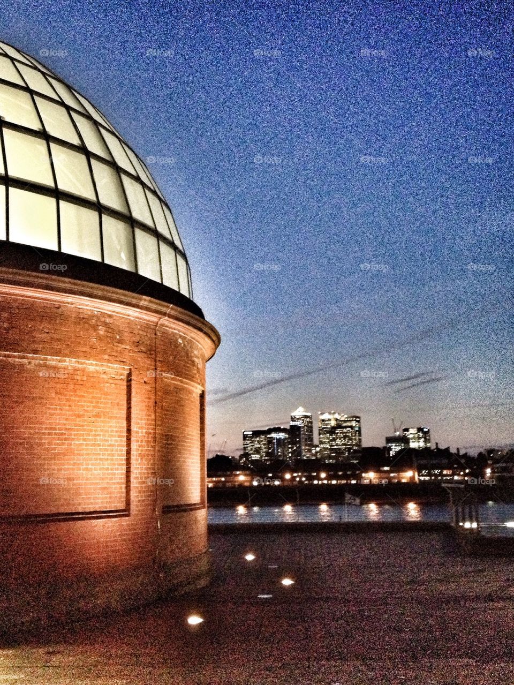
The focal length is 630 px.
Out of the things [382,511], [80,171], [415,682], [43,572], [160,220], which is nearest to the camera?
[415,682]

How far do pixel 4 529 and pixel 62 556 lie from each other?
1005mm

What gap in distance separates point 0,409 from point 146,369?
9.41ft

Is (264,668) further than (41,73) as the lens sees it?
No

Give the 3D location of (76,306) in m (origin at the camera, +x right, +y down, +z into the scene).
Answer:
(-2.96, -0.59, 10.37)

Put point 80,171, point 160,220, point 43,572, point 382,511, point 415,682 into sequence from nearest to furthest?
point 415,682 → point 43,572 → point 80,171 → point 160,220 → point 382,511

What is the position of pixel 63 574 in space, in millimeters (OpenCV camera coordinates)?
(-2961, 3556, 9695)

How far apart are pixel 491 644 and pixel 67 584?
6112 millimetres

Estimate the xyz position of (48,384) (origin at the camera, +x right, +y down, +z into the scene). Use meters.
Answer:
(-3.29, 0.67, 9.96)

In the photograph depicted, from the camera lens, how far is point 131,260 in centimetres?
1187

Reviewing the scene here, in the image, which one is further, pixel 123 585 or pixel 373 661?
pixel 123 585

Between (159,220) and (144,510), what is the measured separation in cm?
603

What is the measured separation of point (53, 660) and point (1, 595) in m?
1.82

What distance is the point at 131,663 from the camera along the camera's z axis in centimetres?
743

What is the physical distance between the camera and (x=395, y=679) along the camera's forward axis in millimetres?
6746

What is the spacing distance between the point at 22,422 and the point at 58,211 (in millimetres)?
3593

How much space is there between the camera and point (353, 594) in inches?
440

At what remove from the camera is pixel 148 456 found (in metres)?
11.5

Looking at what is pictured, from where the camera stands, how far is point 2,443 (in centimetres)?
942

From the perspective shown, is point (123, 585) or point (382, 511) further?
point (382, 511)

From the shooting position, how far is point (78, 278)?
1009cm

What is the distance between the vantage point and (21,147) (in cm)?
1072

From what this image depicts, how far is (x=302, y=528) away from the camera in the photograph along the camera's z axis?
76.3ft
